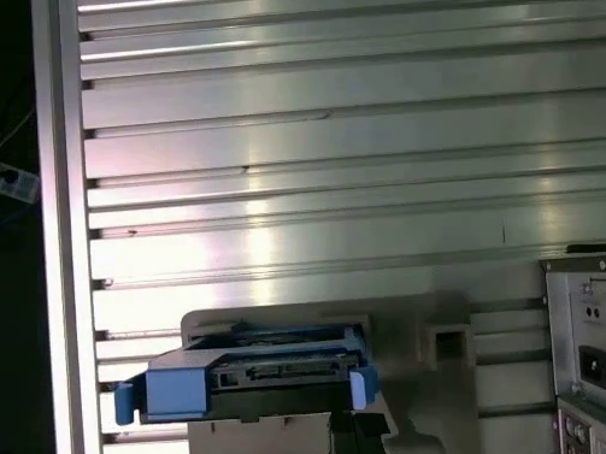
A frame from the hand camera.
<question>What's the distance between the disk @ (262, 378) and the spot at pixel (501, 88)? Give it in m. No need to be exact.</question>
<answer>0.30 m</answer>
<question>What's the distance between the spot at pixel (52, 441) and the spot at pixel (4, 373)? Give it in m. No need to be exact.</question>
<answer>0.21 m</answer>
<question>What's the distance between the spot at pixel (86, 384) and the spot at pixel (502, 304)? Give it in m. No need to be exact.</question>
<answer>0.33 m</answer>
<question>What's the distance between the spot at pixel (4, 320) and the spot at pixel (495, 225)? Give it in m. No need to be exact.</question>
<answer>1.26 m</answer>
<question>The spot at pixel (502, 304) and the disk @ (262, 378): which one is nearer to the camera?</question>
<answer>the disk @ (262, 378)</answer>
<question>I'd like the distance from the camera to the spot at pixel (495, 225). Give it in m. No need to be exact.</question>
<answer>0.36 m</answer>
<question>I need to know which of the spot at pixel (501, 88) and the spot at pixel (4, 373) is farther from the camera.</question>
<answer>the spot at pixel (4, 373)</answer>
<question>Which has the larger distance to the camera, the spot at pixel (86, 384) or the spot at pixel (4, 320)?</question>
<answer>the spot at pixel (4, 320)</answer>
